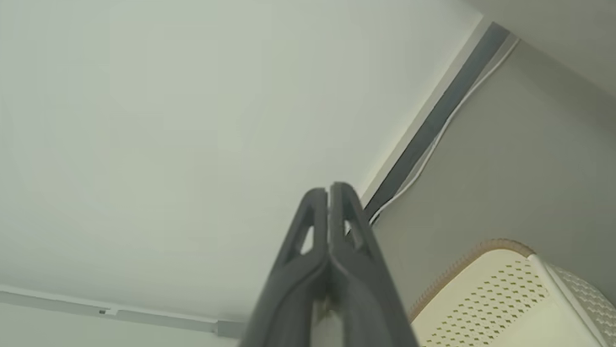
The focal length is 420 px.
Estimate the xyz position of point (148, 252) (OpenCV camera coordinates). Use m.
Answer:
(-0.358, 0.176, 0.945)

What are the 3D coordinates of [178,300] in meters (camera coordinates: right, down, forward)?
(-0.327, 0.318, 1.060)

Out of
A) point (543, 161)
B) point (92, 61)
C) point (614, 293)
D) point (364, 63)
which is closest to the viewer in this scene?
point (614, 293)

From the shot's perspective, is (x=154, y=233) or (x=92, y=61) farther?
(x=154, y=233)

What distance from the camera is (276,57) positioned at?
71.8 centimetres

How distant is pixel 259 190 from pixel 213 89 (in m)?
0.249

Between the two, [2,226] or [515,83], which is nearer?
[515,83]

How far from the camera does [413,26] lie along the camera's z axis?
72.2 centimetres

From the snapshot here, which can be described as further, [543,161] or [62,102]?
[62,102]

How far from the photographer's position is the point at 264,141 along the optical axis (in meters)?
0.817

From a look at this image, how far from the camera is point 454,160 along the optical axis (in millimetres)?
790

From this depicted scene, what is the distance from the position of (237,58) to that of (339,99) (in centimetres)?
20.4

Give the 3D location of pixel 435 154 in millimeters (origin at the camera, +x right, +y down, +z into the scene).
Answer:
(263, -41, 851)

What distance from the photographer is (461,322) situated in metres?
0.553

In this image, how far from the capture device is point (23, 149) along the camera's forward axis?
74.7 cm

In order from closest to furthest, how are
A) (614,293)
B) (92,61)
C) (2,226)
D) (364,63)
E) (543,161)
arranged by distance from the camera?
(614,293) → (543,161) → (92,61) → (364,63) → (2,226)

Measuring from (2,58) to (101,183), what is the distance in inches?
10.69

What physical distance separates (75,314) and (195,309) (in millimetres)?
272

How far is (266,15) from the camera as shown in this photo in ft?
2.202

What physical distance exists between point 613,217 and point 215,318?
94.6 centimetres

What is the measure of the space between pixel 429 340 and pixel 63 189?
711 millimetres

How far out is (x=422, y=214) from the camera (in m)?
0.832

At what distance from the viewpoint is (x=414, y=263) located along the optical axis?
808 mm
